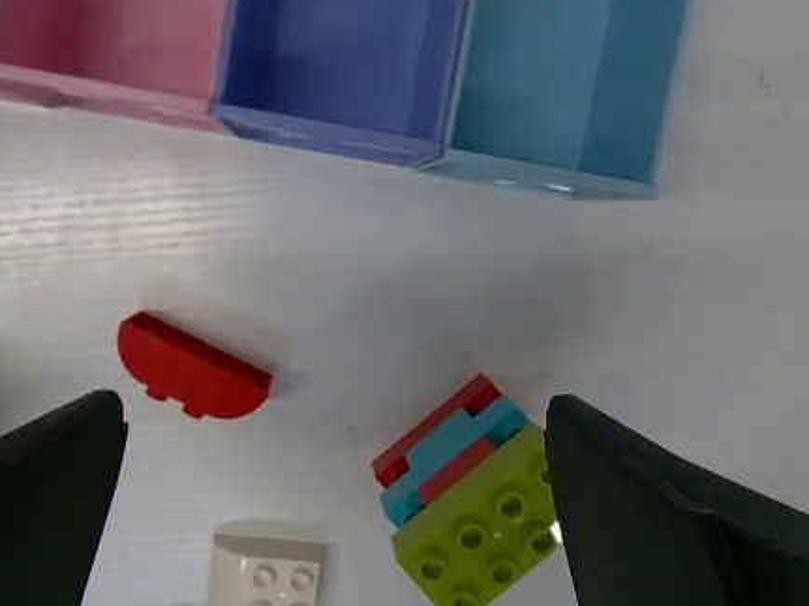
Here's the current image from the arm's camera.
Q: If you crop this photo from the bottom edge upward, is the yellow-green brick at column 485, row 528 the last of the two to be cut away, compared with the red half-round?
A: no
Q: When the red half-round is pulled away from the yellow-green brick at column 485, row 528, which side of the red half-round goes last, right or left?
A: right
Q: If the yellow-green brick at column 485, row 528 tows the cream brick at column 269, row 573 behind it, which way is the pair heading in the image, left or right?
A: right
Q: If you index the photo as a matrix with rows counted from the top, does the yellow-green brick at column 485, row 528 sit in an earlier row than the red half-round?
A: no
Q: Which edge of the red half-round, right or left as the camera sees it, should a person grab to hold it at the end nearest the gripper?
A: right
